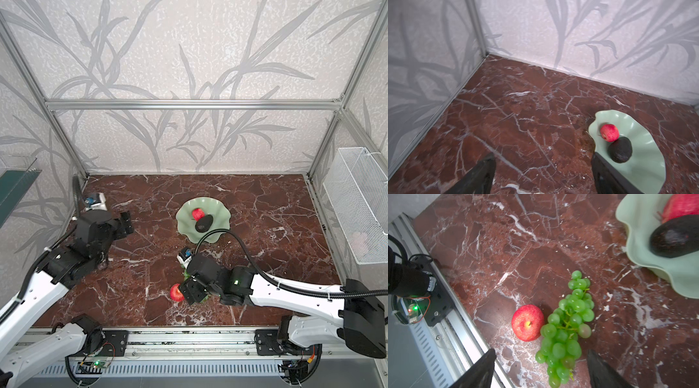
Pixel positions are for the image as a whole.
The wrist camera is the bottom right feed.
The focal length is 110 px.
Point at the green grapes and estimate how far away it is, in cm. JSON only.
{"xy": [566, 328], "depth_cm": 17.3}
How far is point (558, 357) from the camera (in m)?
0.143
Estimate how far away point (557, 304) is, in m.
0.225
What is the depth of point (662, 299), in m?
0.195
